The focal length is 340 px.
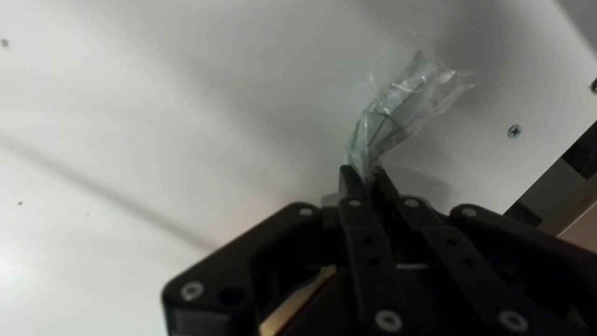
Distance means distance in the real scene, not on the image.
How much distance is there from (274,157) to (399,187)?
0.074 m

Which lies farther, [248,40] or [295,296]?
[248,40]

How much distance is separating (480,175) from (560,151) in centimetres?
5.1

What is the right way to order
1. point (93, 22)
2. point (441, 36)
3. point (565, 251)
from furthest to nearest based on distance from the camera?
point (441, 36)
point (93, 22)
point (565, 251)

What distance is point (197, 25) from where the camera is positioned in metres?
0.148

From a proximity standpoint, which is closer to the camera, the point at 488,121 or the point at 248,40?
the point at 248,40

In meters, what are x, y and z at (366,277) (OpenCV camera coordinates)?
(0.016, 0.026, 0.081)

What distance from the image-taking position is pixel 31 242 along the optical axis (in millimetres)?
179

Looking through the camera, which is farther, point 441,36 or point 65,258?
point 65,258

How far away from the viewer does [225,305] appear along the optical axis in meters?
0.085

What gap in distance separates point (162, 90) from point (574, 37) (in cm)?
20.6

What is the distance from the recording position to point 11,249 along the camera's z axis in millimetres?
179

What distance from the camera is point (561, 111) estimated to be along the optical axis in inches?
7.56

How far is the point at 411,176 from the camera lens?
0.194 meters

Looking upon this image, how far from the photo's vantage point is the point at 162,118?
0.162 m

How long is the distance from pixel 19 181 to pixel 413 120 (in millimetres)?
196

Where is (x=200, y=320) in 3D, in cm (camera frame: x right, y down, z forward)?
(-2.3, 3.5, 7.9)

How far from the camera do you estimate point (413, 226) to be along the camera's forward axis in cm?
11.2

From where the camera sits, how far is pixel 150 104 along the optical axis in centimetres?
15.9

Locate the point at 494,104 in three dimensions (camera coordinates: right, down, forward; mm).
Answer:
(104, -35, 183)

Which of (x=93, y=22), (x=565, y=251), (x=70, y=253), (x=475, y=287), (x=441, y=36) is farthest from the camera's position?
(x=70, y=253)

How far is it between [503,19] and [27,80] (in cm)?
21.9
